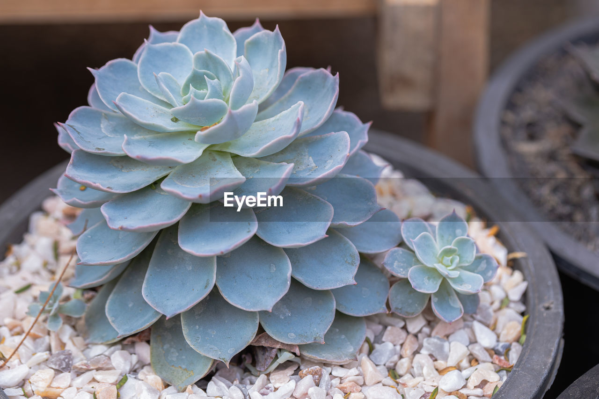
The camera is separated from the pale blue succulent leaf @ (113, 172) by 0.39 m.
